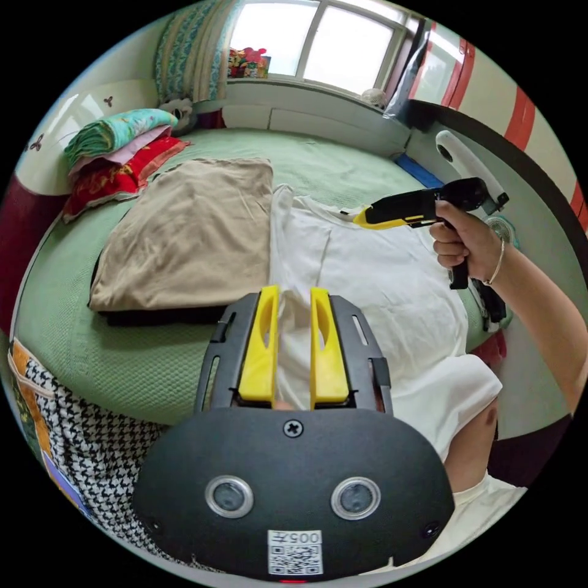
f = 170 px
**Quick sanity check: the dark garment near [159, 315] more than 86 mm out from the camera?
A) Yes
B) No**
A)

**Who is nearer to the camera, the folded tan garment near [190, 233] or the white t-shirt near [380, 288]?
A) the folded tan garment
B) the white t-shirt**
A)

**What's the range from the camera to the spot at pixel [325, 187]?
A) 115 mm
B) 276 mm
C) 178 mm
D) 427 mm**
D)

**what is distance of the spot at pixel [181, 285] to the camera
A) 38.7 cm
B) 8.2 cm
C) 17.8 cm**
C)

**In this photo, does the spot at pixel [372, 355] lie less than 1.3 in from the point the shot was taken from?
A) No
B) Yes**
A)

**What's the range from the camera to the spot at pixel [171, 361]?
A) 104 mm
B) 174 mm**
B)

